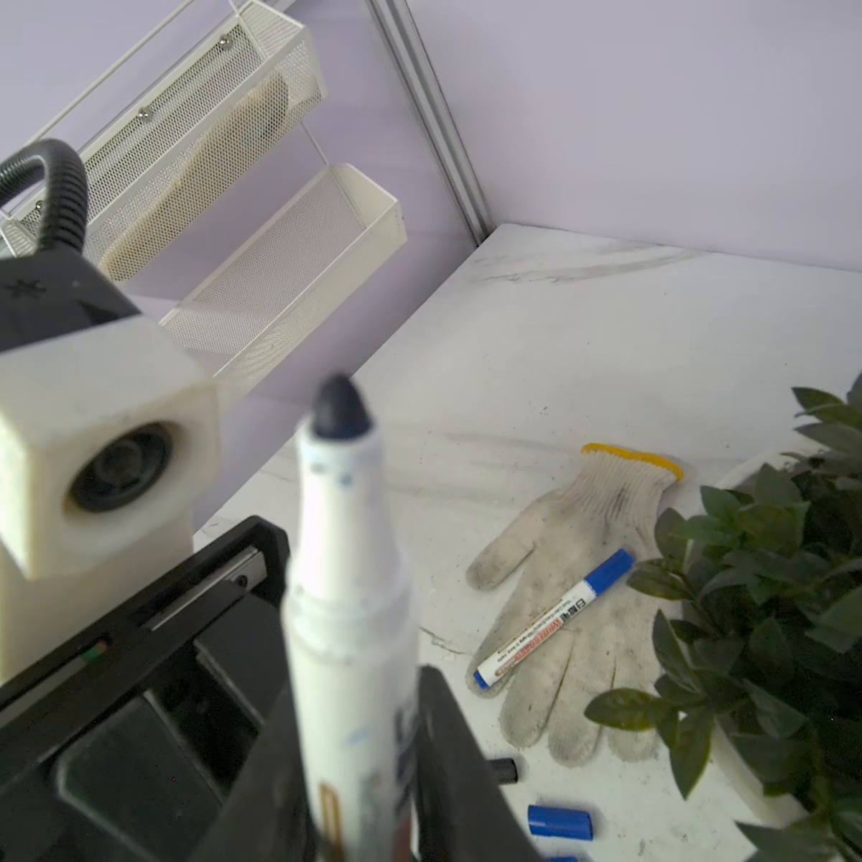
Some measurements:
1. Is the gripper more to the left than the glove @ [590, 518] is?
yes
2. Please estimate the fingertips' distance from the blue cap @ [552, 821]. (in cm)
28.1
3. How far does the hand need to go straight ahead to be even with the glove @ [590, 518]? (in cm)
24.2
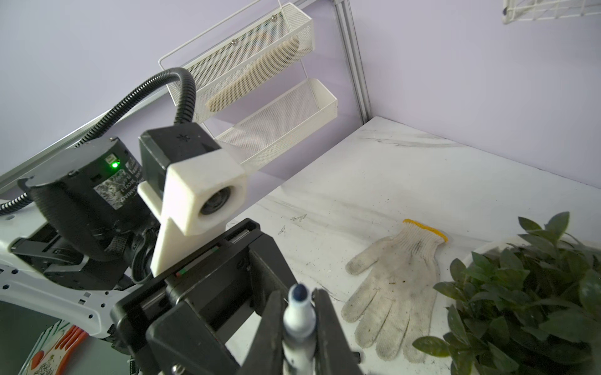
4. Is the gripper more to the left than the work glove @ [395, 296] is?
yes
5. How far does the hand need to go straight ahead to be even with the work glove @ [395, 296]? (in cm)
16.2
